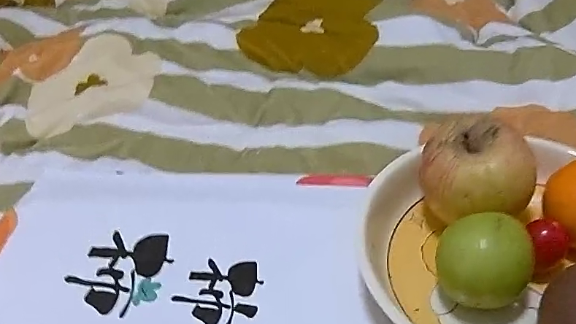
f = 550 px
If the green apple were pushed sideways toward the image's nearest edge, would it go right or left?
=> right
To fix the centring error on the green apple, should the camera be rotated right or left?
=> right
